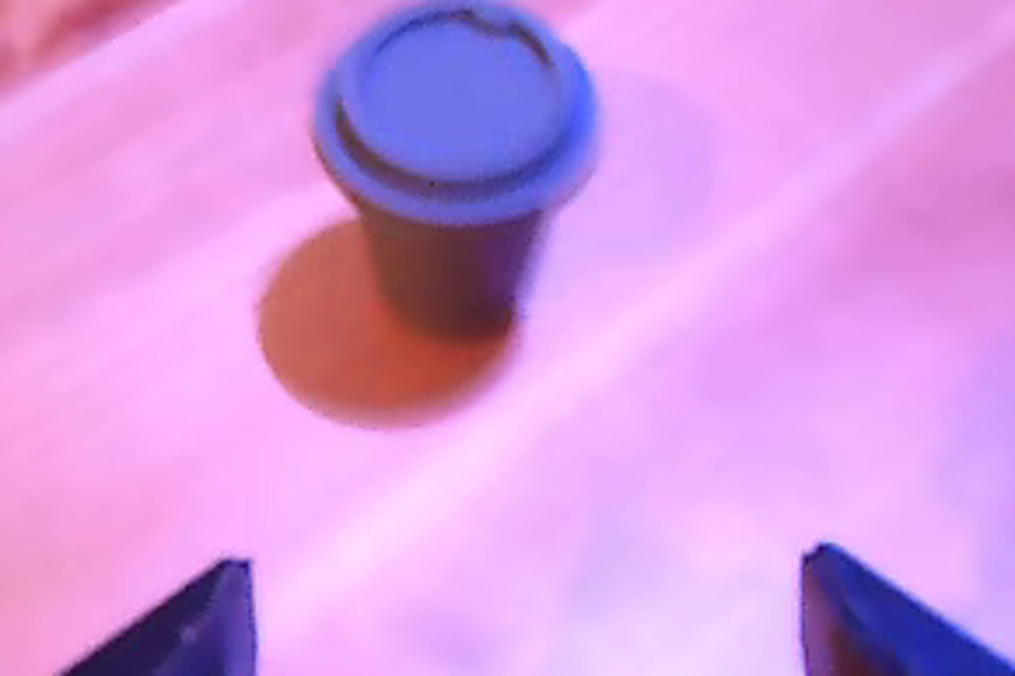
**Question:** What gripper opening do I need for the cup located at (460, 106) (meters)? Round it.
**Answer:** The cup located at (460, 106) measures 0.03 m across.

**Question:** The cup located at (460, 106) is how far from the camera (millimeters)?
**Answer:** The cup located at (460, 106) has a depth from the camera of 197 mm.

